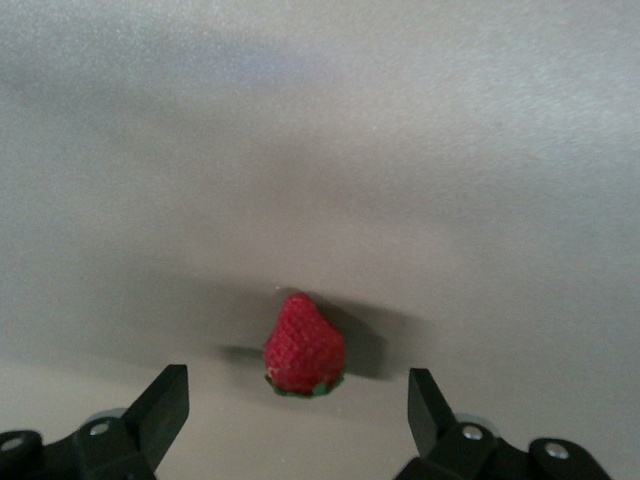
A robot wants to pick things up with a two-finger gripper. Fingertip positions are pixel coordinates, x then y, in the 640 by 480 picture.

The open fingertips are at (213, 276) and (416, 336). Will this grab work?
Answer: No

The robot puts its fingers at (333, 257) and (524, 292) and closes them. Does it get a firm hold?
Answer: No

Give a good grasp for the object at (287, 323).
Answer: [[237, 330], [375, 348]]

